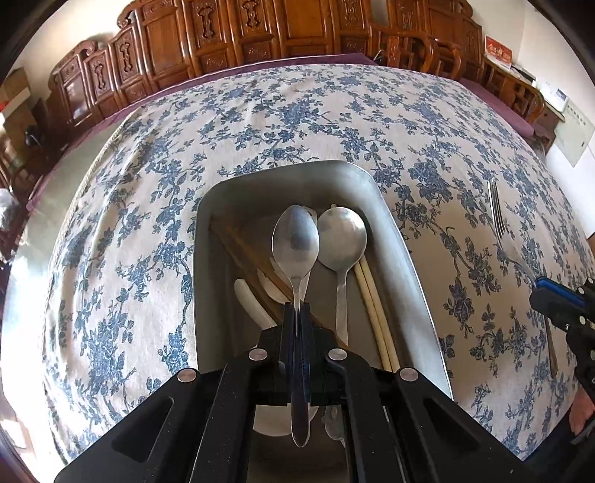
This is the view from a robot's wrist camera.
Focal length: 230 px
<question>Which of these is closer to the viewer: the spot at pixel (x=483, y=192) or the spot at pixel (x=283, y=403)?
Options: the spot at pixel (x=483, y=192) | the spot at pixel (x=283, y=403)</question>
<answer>the spot at pixel (x=283, y=403)</answer>
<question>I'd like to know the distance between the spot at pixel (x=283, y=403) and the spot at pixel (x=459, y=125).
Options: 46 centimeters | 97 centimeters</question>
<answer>46 centimeters</answer>
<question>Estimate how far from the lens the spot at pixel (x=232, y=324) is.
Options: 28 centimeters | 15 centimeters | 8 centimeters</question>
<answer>15 centimeters</answer>
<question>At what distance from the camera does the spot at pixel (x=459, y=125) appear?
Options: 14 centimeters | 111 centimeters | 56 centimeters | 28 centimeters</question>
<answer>28 centimeters</answer>
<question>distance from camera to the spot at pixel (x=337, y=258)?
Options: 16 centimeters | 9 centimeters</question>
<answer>16 centimeters</answer>
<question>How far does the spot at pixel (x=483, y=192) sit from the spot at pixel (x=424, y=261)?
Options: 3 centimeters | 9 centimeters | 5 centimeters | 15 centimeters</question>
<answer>15 centimeters</answer>
